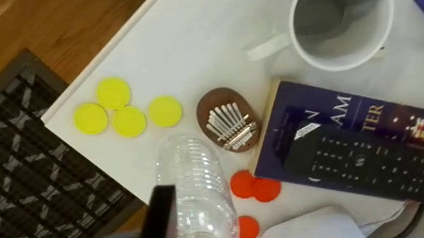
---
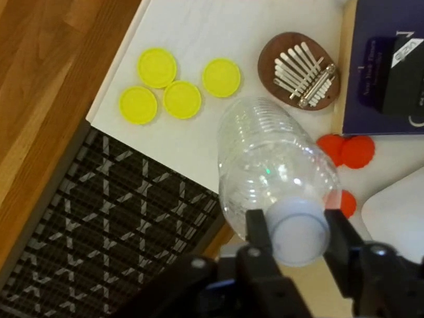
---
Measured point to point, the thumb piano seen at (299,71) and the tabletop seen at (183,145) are 11.6 cm apart.
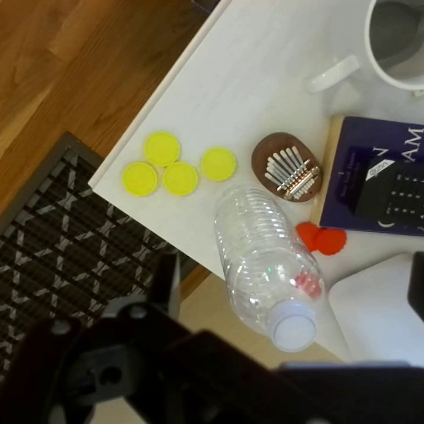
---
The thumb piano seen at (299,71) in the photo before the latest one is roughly 5.0 cm across.
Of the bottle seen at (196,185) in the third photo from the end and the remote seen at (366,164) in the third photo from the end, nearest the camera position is the bottle.
